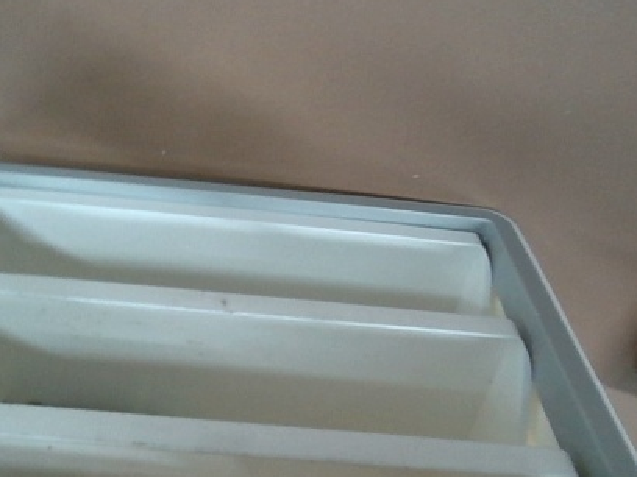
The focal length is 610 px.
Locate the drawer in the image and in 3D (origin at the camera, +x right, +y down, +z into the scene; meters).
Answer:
(189, 438), at (-0.040, 0.062, 0.183)

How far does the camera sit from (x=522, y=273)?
269 mm

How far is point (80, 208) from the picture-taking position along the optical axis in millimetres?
289

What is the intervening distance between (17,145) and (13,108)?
20mm

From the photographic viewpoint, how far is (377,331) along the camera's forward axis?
0.789ft

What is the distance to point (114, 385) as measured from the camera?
26.5 centimetres

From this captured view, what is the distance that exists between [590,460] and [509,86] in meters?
0.166

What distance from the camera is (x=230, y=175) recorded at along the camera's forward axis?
1.008 ft

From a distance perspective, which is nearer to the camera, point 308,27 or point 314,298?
point 308,27

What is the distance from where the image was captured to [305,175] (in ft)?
1.006

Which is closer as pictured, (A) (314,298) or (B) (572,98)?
(B) (572,98)

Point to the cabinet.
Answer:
(220, 325)

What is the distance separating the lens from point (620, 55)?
0.272 metres

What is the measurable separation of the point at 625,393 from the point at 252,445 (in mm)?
295

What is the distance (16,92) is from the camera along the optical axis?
287 millimetres

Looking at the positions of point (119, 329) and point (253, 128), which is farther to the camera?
point (253, 128)

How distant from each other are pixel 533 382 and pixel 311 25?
17.5cm

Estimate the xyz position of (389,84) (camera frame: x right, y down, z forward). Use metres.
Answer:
(0.032, -0.069, 0.281)

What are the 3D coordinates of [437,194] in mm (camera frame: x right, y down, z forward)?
(60, -22, 310)
